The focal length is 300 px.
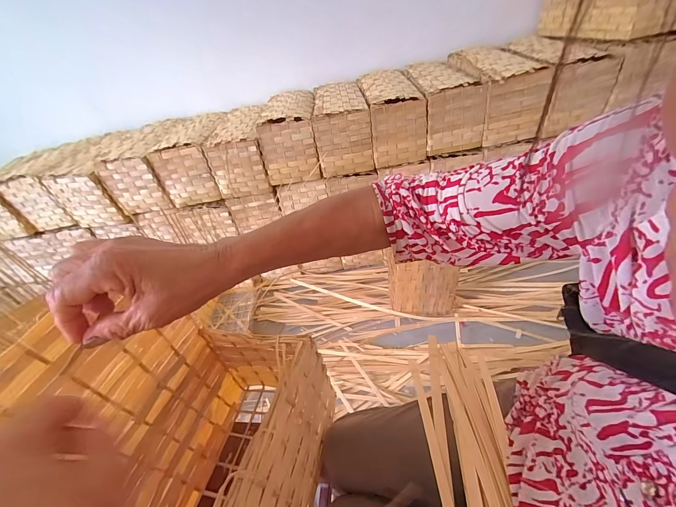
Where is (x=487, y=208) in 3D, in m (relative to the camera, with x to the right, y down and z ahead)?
(0.130, -0.039, 0.257)

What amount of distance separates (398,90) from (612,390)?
99.8cm

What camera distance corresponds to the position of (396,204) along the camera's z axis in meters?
0.304

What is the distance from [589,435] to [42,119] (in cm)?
233.5

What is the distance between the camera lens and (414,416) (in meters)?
0.404

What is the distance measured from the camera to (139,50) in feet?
3.925

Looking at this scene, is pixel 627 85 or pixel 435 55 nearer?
pixel 627 85

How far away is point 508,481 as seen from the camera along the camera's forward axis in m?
0.321

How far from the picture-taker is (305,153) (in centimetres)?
101.1

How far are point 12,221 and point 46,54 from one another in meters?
0.702

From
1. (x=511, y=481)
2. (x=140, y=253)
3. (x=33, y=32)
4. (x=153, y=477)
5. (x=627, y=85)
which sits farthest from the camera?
(x=33, y=32)

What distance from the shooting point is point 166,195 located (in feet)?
3.587

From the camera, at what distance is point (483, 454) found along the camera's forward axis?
1.135ft

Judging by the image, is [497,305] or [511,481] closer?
[511,481]

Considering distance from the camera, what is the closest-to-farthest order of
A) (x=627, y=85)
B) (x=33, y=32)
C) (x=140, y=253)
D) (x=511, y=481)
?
(x=140, y=253) → (x=511, y=481) → (x=627, y=85) → (x=33, y=32)

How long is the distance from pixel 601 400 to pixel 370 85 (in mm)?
1126

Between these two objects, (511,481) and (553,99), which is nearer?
(511,481)

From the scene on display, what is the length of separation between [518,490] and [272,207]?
1.037 metres

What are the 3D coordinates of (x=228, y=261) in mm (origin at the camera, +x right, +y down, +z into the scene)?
(-96, 7, 258)

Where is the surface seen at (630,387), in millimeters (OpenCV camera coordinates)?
(221, 102, 224)

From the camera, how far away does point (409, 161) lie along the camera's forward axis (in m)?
1.025

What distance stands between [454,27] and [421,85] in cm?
47.5

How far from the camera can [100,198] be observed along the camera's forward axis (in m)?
1.075
